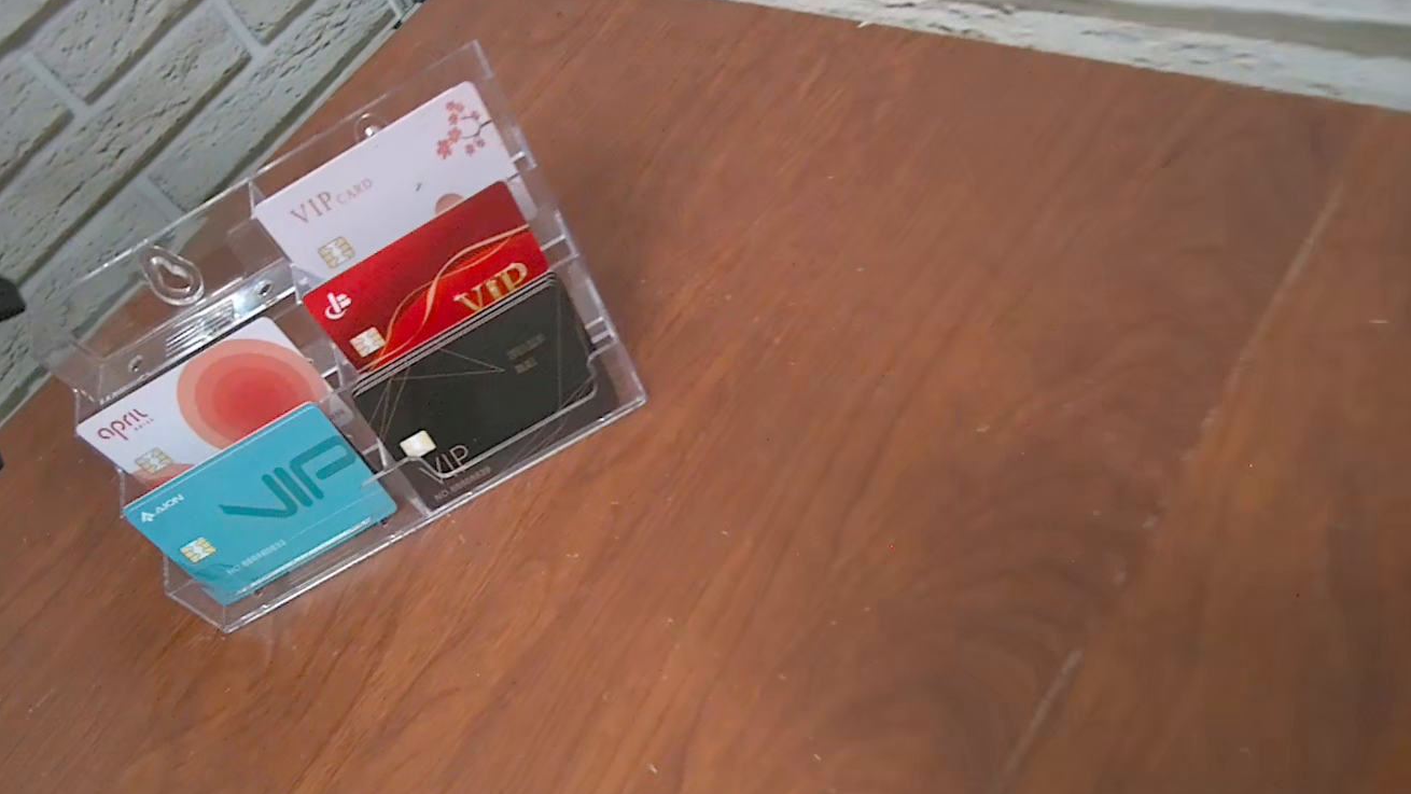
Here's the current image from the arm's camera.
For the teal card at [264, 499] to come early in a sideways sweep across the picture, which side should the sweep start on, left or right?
Left.
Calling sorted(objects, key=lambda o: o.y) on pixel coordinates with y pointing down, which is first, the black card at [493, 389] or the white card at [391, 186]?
The white card.
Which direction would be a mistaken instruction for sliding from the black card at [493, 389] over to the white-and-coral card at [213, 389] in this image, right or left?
Right.
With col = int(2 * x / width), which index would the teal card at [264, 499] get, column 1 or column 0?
Column 0.
